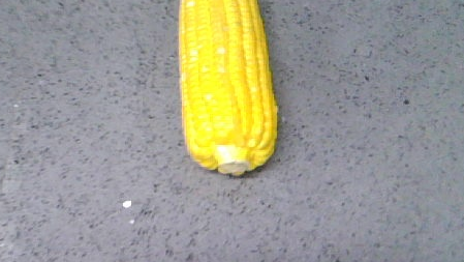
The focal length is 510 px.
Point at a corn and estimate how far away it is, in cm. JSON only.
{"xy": [228, 98], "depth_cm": 25.9}
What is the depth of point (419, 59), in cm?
32.2
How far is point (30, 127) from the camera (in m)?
0.310
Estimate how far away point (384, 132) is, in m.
0.303
